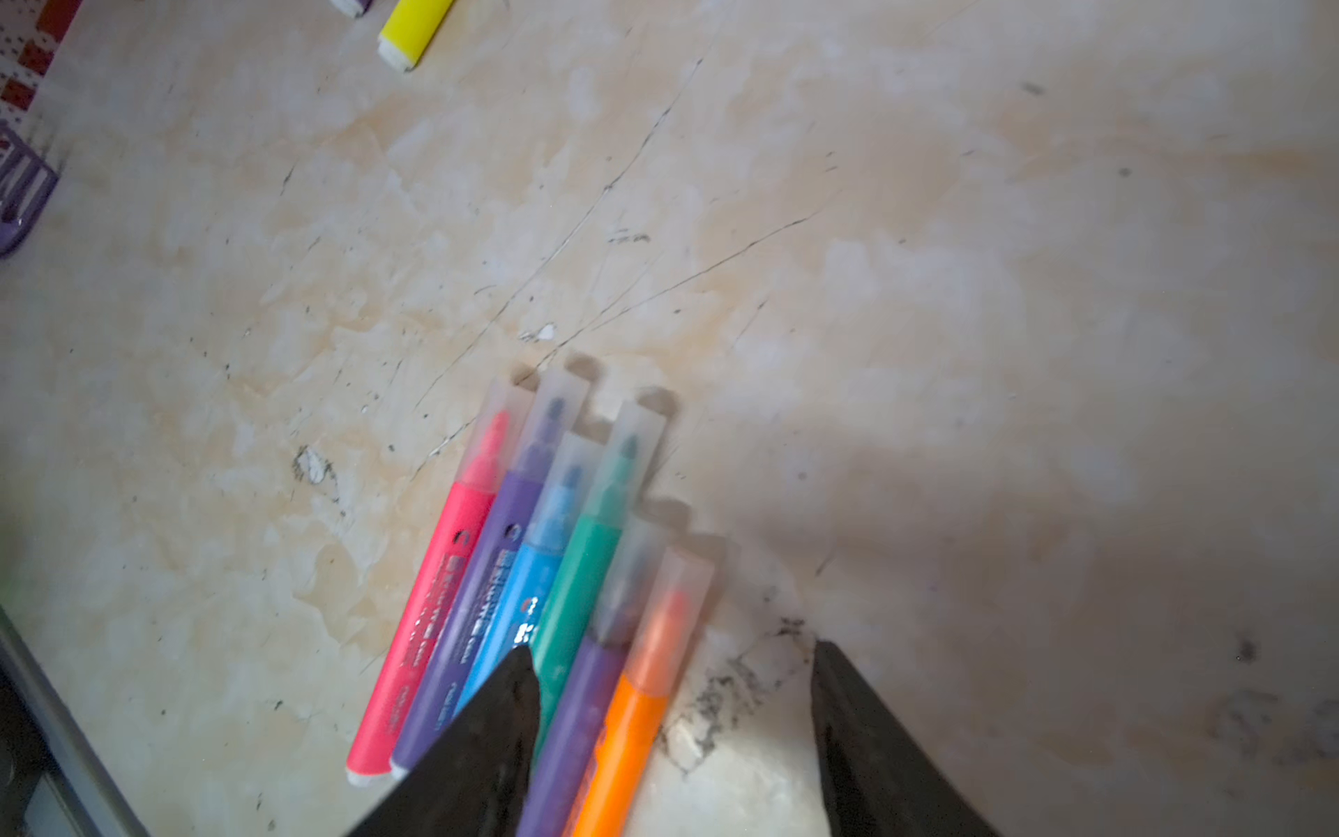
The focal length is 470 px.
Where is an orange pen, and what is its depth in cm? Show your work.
Location: (644, 692)
Edges: (616, 689), (667, 707)
Size in pixels = √((667 − 616)² + (707 − 689)²) = 54 px
Physical size ≈ 1.6 cm
Depth = focal length × physical size ÷ size in pixels = 470 × 1.6 ÷ 54 = 13.9 cm
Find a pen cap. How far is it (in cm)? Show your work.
Location: (681, 585)
Edges: (645, 614), (693, 631)
Size in pixels = √((693 − 645)² + (631 − 614)²) = 51 px
Physical size ≈ 1.5 cm
Depth = focal length × physical size ÷ size in pixels = 470 × 1.5 ÷ 51 = 13.8 cm
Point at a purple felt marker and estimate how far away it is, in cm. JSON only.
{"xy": [560, 396], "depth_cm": 16.0}
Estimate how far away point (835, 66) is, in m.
0.160
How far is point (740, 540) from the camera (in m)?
0.143
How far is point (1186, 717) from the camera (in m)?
0.107
